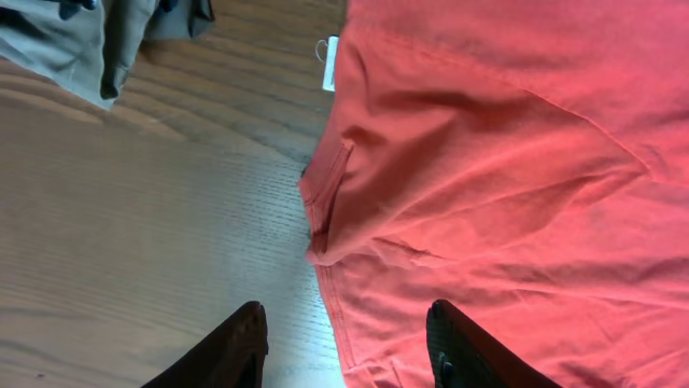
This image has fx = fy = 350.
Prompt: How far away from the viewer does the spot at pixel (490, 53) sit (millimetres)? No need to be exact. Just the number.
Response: 209

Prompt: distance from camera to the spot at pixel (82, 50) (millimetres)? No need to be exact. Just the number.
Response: 169

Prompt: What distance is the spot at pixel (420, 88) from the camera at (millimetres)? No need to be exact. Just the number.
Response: 220

